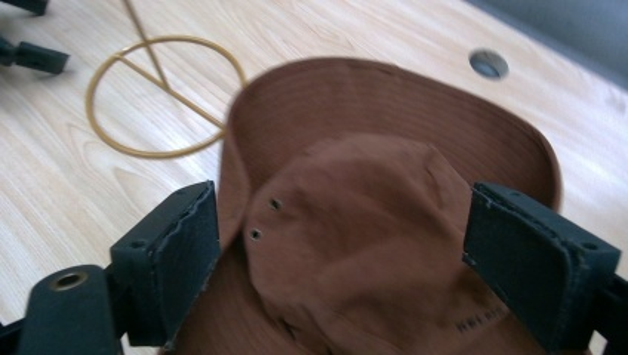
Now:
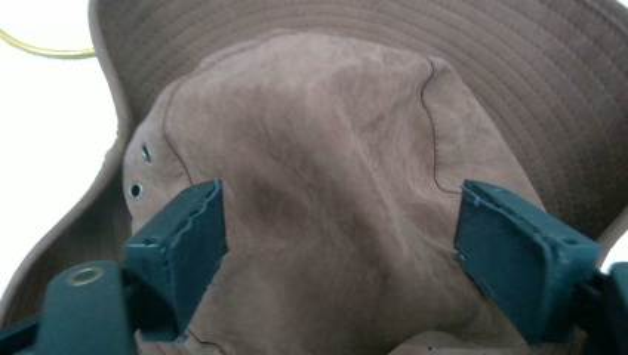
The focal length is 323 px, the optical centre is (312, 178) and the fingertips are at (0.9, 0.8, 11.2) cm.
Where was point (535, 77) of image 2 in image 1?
[480, 155]
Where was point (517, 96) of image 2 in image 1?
[472, 166]
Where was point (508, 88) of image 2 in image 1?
[465, 161]
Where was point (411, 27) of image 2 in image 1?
[398, 129]
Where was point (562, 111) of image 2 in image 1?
[500, 173]
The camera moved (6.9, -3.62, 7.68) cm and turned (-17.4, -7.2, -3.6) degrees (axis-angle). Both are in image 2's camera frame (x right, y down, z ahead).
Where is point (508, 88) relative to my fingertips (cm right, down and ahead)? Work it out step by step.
Match in image 1: (465, 161)
Lens distortion: small
Without the rotation = (465, 161) rotated by (17.4, 7.2, 3.6) degrees = (535, 65)
Parallax in x = 535 - 508 = 27 px
Pixels from centre = 535 - 312 = 223 px
Depth = (focal length · move right - pixels from centre · move ahead) / parallax = (323 · 6.9 - 223 · 7.68) / 27 = (2228.7 - 1712.64) / 27 = 516.06 / 27 = 19.1 cm
Right of the camera ≈ 11.8 cm
Down from the camera ≈ -5.4 cm
Offset = (right, down, depth) - fingertips = (11.8, -5.4, 19.1) - (0.9, 0.8, 11.2) = (10.9, -6.2, 7.9) cm
Between the fingers? no
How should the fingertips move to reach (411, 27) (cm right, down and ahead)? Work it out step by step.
Match in image 1: (398, 129)
Lens distortion: small
Without the rotation = (398, 129) rotated by (17.4, 7.2, 3.6) degrees = (462, 23)
Parallax in x = 462 - 411 = 51 px
Pixels from centre = 462 - 312 = 150 px
Depth = (focal length · move right - pixels from centre · move ahead) / parallax = (323 · 6.9 - 150 · 7.68) / 51 = (2228.7 - 1152) / 51 = 1076.7 / 51 = 21.1 cm
Right of the camera = (x - centre x) · depth / focal length = (411 - 312) · 21.1 / 323 = 6.5 cm
Down from the camera = (y - centre y) · depth / focal length = (27 - 178) · 21.1 / 323 = -9.9 cm
Offset = (right, down, depth) - fingertips = (6.5, -9.9, 21.1) - (0.9, 0.8, 11.2) = (5.6, -10.7, 9.9) cm
Between the fingers? no
